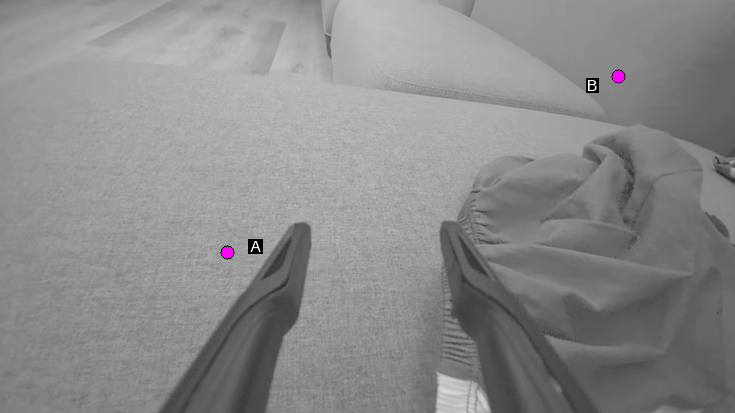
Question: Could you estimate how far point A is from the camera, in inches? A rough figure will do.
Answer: 7 inches

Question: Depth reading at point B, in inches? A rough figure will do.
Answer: 30 inches

